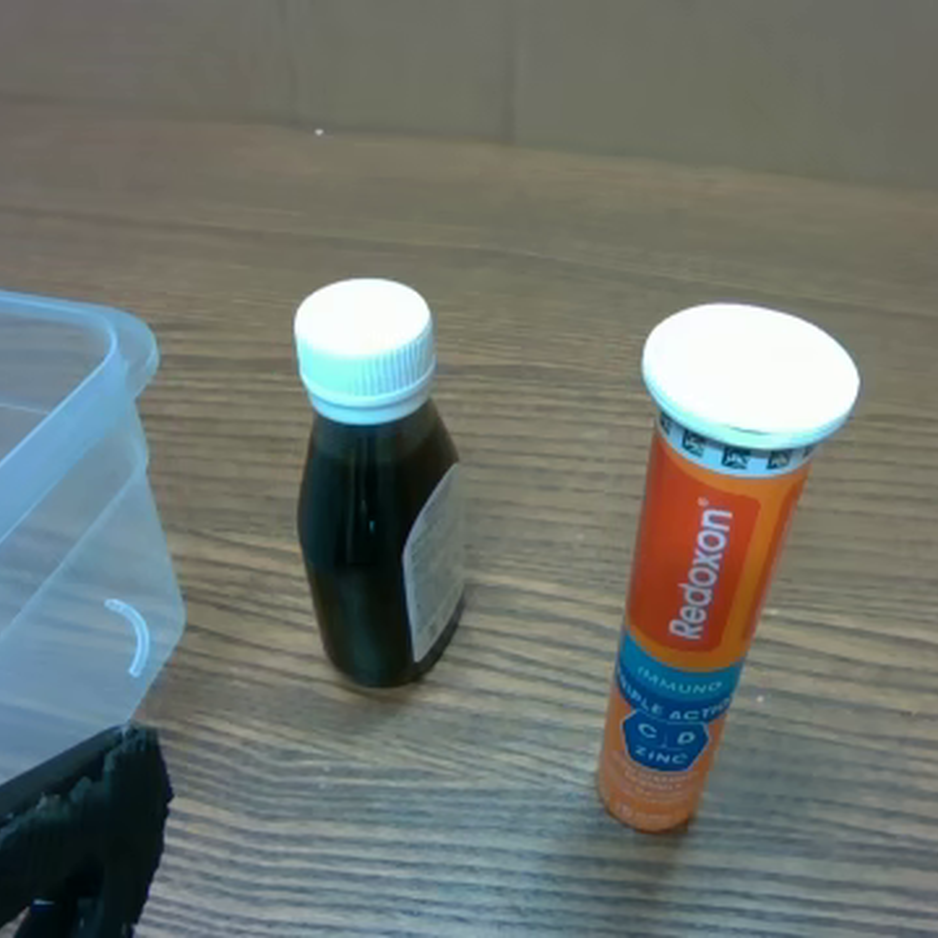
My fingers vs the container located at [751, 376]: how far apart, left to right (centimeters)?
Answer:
right by 3
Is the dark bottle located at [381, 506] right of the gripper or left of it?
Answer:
left
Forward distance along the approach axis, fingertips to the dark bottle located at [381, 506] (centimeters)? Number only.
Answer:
11
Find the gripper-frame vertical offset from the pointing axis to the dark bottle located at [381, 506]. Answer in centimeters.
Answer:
down by 2
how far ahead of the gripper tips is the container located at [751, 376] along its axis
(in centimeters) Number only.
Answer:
5
